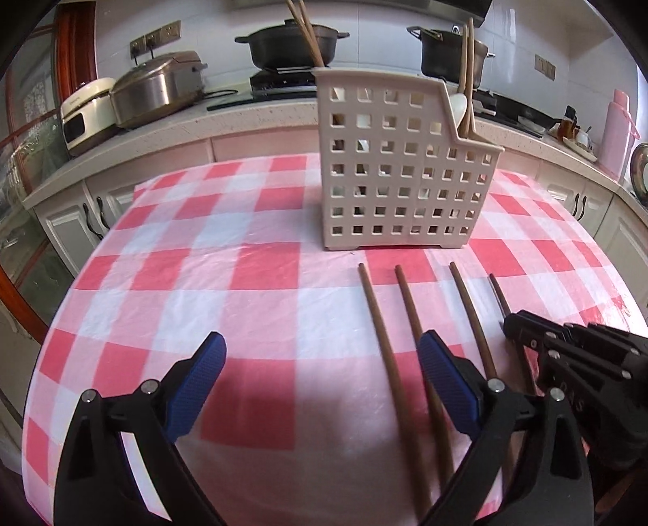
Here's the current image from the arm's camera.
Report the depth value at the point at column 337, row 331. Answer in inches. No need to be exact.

6 inches

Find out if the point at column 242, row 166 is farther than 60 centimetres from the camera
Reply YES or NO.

NO

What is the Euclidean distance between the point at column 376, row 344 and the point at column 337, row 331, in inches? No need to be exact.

1 inch

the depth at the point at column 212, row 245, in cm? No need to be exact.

23 centimetres

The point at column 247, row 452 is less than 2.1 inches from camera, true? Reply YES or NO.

NO

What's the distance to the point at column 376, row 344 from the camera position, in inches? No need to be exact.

6 inches

